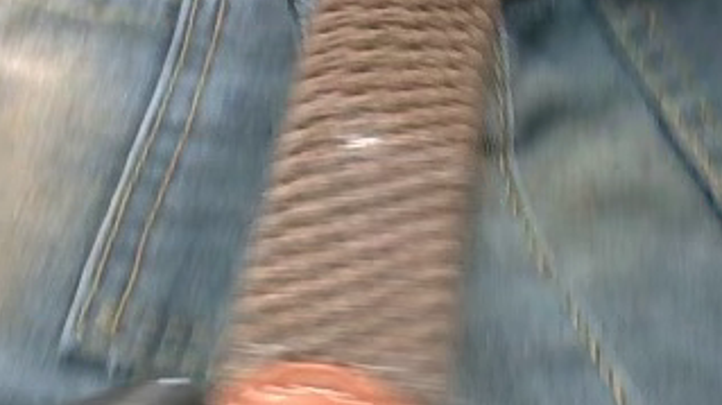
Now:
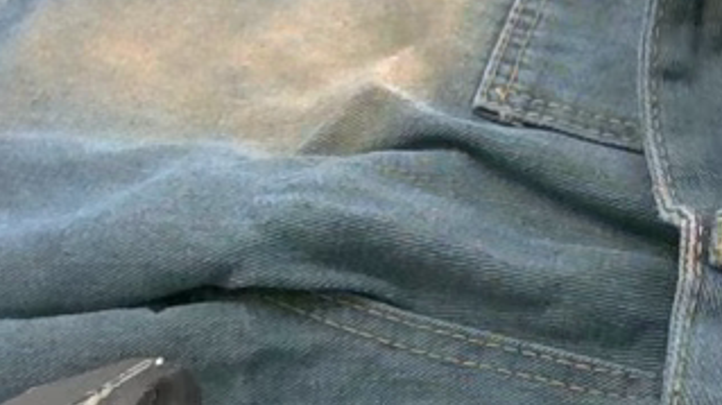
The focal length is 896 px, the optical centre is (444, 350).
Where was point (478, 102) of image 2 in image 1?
[68, 345]
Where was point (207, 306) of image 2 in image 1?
out of view
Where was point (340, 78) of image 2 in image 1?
out of view
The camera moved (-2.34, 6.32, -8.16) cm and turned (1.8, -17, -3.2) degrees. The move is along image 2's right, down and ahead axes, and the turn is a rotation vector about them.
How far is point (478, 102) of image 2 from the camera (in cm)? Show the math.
Match in image 1: (68, 345)
Lens distortion: small
Corrected for the turn = (68, 345) rotated by (-1.8, 17, 3.2) degrees = (353, 360)
Parallax in y = 360 - 102 = 258 px
Pixels from centre = 360 - 350 = 10 px
Depth = (focal length * move down - pixels from centre * move ahead) / parallax = (896 * 6.32 - 10 * (-8.16)) / 258 = (5662.72 - (-81.6)) / 258 = 5744.32 / 258 = 22.3 cm
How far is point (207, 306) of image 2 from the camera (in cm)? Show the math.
Match in image 1: out of view, so can't triangulate
Estimated depth ~ 20.8 cm
